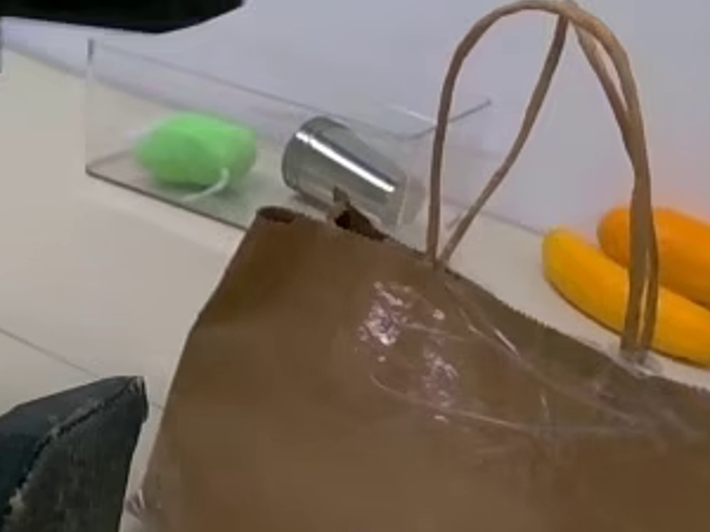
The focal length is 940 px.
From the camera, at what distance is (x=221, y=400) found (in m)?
0.322

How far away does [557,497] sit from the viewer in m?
0.279

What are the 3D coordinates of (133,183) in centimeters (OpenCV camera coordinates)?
(-15.5, -5.8, 66.5)

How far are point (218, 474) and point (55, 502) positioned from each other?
0.829ft

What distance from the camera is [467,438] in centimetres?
29.1

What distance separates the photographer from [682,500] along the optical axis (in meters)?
0.264

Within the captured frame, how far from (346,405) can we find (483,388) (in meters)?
0.046

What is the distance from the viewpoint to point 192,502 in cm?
32.4

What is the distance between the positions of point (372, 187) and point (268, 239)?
1.141 ft

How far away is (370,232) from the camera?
317 millimetres

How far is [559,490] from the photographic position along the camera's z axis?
0.278 metres

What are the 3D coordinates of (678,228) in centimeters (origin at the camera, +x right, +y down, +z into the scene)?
(23.0, -2.7, 66.4)

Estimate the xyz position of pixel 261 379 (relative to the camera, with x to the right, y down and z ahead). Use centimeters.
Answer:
(-3.1, 3.9, 31.7)

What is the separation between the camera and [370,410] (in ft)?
0.994

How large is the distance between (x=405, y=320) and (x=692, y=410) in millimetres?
91

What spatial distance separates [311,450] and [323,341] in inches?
1.44

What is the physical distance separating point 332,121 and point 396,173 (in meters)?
0.074

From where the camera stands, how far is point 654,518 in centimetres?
26.7
